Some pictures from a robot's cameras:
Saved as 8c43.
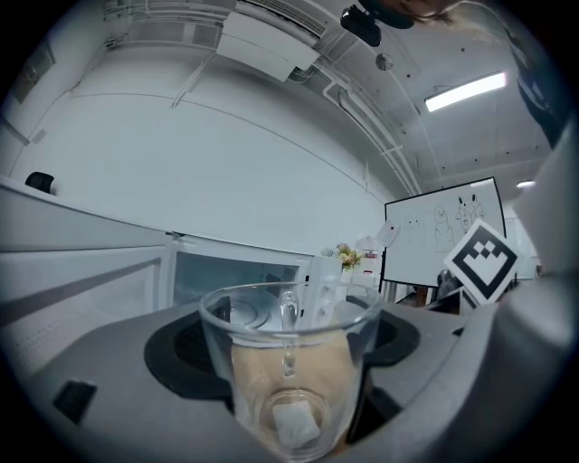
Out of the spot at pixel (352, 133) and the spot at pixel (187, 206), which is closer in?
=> The spot at pixel (187, 206)
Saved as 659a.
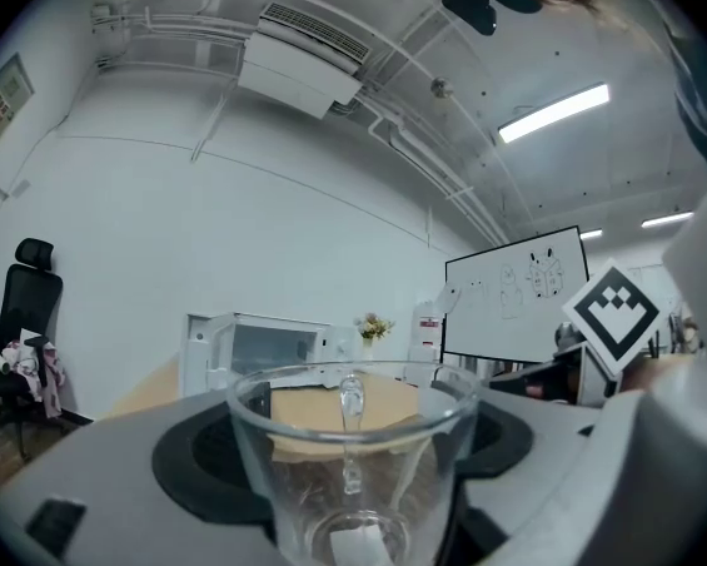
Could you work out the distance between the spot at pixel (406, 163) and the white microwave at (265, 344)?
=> 2.99 m
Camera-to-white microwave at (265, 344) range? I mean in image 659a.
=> 0.79 m
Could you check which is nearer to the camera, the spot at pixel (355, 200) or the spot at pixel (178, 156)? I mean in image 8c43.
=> The spot at pixel (178, 156)
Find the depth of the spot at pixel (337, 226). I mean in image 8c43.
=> 1.60 m
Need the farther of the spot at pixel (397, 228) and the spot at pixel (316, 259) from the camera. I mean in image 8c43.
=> The spot at pixel (397, 228)
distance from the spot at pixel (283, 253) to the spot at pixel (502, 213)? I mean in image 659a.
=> 4.33 m
